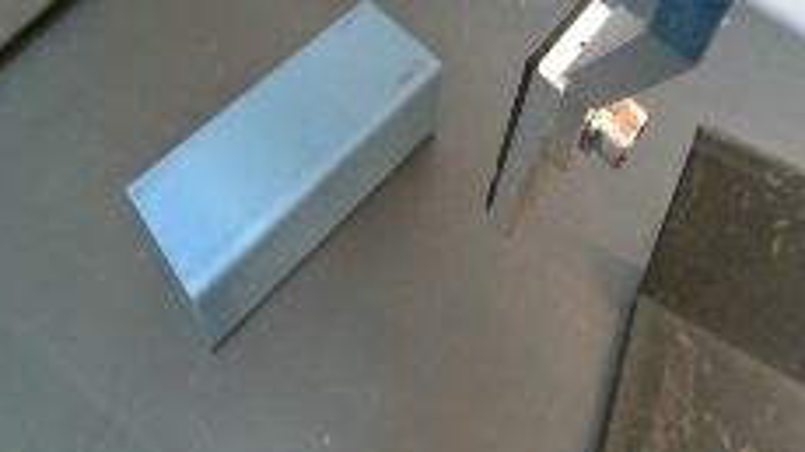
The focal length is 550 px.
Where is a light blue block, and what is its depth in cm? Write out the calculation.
Position in the image: (250, 194)
Opposite edges: (172, 266), (407, 35)
Span in the image = √((407 − 172)² + (266 − 35)²) = 330 px
Actual span ≈ 9.8 cm
Distance = focal length × actual span / span in the image = 550 × 9.8 / 330 = 16.3 cm
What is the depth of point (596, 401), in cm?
15.4
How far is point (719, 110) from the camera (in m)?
0.206
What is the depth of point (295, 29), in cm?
23.8
